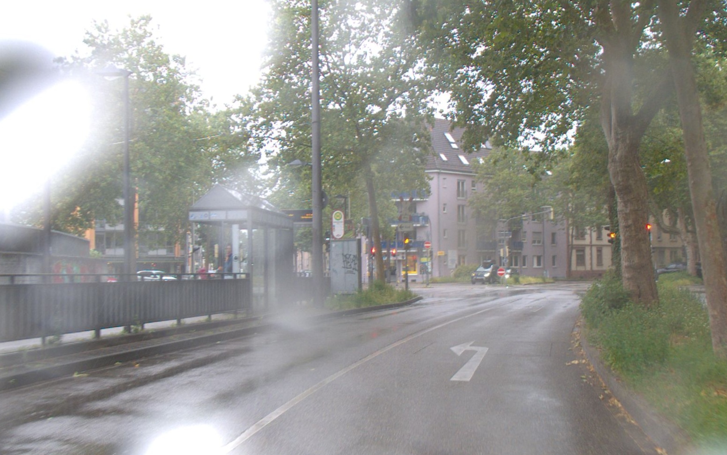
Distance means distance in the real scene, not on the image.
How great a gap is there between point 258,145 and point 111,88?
1626 centimetres

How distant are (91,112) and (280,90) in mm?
27580

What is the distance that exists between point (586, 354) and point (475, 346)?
191 cm

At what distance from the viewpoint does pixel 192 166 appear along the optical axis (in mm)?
48282

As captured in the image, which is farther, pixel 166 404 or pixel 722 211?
pixel 722 211

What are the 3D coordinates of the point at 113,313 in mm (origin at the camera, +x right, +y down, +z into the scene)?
(-4168, 1369, 12483)

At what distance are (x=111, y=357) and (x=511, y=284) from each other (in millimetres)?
56504

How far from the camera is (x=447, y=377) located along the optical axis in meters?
9.06

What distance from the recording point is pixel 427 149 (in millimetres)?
33541

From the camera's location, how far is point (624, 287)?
52.9 ft

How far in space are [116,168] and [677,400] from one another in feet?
139

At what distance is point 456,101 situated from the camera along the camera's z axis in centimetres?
2524

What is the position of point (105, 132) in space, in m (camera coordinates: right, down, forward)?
(-16.06, -5.65, 46.84)

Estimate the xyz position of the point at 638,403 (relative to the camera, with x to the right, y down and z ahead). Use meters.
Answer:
(2.59, 1.58, 7.23)

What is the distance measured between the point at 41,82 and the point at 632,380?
5966cm

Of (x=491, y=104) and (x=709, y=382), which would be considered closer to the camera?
(x=709, y=382)

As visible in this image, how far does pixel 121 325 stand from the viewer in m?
13.7

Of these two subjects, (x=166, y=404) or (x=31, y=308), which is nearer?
(x=166, y=404)

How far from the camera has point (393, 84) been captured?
29.8m

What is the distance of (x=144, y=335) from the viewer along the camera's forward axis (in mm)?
13005

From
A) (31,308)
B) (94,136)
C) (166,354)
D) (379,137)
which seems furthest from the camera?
(94,136)

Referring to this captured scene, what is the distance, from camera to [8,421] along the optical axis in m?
9.73

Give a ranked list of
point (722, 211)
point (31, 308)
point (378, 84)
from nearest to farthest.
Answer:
point (722, 211) → point (31, 308) → point (378, 84)
